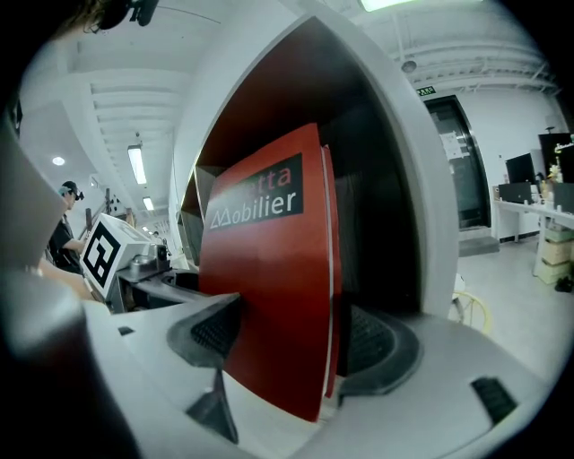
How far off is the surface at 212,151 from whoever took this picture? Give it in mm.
174 millimeters
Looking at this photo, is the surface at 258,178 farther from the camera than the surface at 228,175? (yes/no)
no
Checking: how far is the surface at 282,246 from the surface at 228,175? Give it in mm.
101 millimeters
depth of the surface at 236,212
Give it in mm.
113 millimeters
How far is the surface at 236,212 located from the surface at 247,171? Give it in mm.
40 millimeters
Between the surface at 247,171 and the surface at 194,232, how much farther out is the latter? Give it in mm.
324 millimeters
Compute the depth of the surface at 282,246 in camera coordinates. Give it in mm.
89 millimeters
